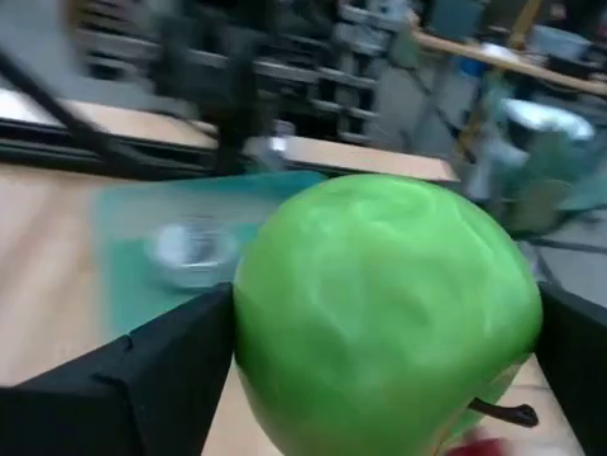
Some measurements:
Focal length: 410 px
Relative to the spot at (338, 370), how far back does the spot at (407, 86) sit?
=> about 3.312 m
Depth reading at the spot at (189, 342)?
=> about 0.080 m
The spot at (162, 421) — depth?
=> about 0.072 m
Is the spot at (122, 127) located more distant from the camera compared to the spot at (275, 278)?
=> yes
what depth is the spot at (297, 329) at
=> about 0.082 m
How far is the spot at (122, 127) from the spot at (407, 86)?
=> about 3.173 m
